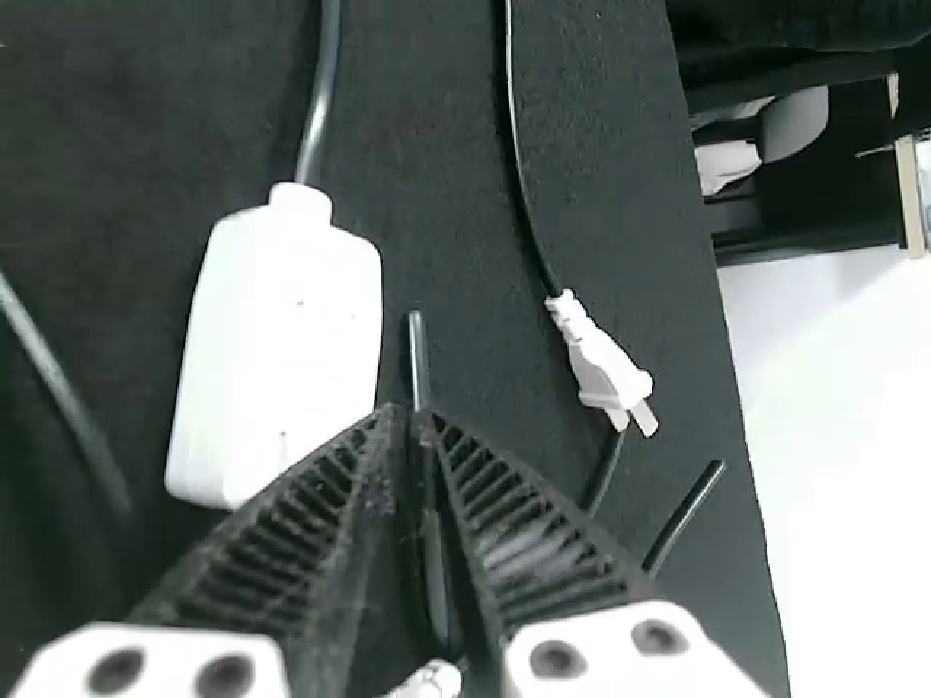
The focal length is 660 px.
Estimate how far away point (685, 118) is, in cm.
28.2
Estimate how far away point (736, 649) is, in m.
0.289
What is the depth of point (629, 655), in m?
0.075
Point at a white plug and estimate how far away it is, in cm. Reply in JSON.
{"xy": [616, 386], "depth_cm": 19.6}
